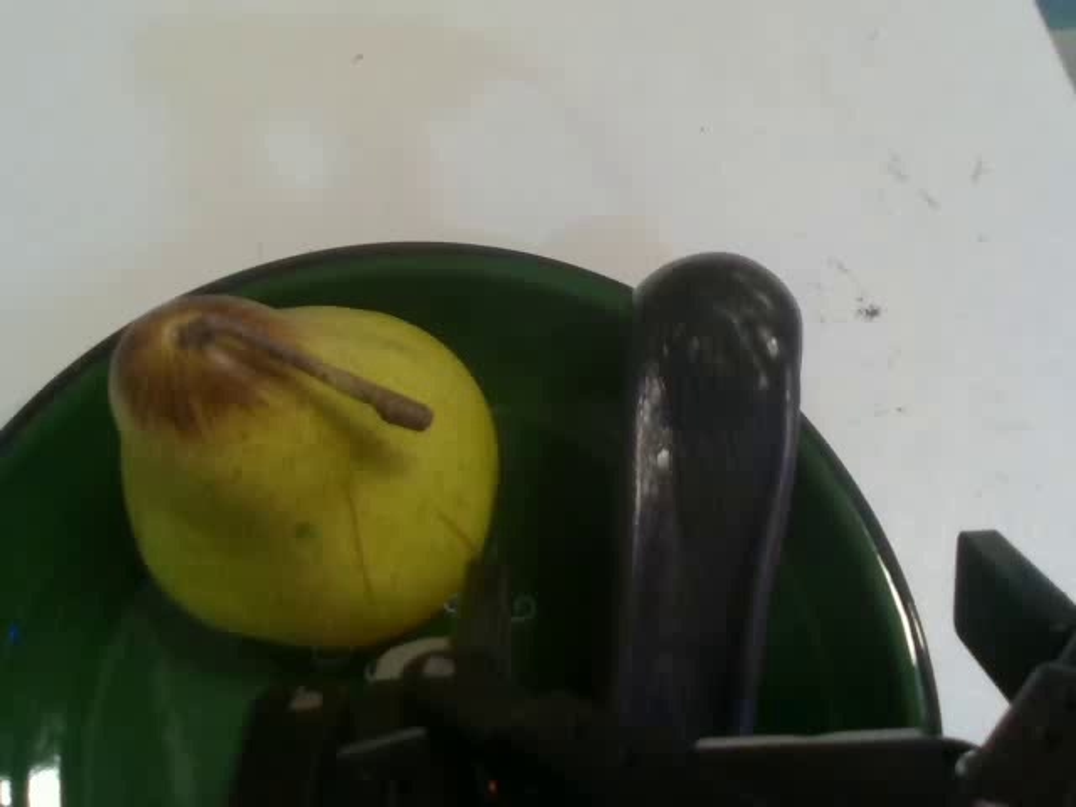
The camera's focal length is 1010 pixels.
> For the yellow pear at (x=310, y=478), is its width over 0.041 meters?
Yes
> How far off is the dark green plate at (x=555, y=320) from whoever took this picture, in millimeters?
It's 251 millimeters away.
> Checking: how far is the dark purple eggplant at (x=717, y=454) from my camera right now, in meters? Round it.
0.20 meters.
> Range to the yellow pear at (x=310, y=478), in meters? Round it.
Its depth is about 0.18 meters.
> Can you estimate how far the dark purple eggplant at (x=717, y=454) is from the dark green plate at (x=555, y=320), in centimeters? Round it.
7 centimeters or so.
